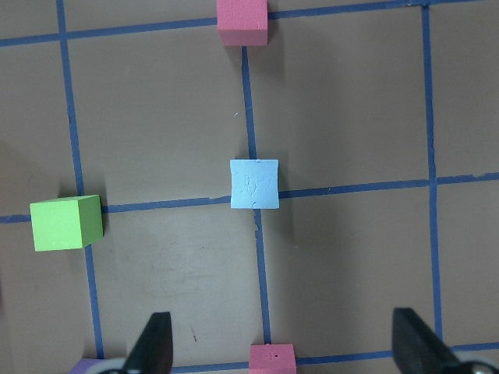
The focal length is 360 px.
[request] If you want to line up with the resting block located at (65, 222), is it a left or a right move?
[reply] left
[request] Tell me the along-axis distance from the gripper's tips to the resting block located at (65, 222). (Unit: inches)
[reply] 11.0 in
